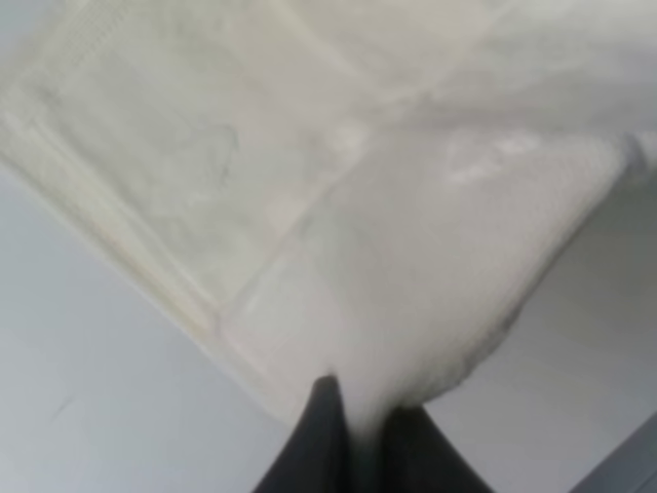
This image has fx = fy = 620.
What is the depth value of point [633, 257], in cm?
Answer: Maybe 23.7cm.
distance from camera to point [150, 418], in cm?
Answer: Depth: 23.4cm.
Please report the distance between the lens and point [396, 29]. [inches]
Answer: The depth is 9.5in.
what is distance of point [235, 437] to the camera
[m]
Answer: About 0.233m from the camera.
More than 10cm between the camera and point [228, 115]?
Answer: yep
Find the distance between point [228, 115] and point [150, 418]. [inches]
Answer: About 4.6in, straight-line.
